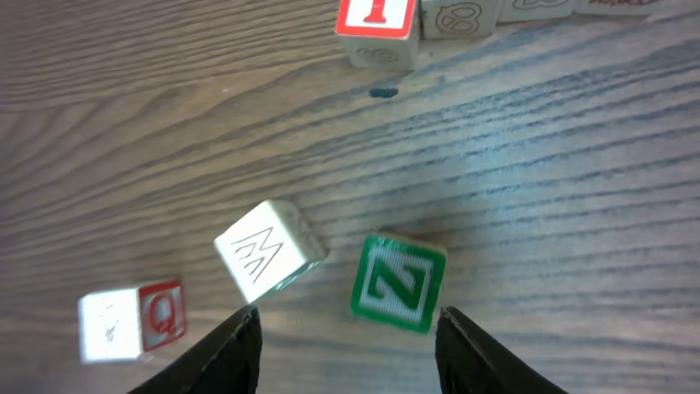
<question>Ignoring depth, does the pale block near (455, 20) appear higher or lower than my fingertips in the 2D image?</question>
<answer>Higher.</answer>
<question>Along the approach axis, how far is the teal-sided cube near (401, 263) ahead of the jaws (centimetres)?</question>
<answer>3 centimetres.</answer>
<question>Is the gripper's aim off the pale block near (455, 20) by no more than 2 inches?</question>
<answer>Nope.</answer>
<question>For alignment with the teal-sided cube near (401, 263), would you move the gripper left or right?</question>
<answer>Right.</answer>
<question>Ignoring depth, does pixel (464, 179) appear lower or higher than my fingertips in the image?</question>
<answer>Higher.</answer>
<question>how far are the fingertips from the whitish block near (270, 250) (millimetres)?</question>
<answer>56 millimetres.</answer>
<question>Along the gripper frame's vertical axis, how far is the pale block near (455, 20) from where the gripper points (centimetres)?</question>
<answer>Up 8 centimetres.</answer>
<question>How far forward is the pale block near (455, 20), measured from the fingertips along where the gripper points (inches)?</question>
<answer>3 inches.</answer>
